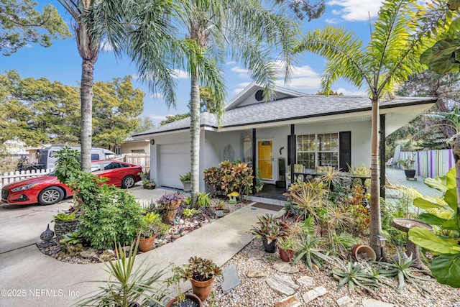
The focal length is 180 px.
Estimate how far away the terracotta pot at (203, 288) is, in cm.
230.9
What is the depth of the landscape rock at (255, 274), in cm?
281.1
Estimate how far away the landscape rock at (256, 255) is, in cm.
339.2
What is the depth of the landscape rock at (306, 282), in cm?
265.2
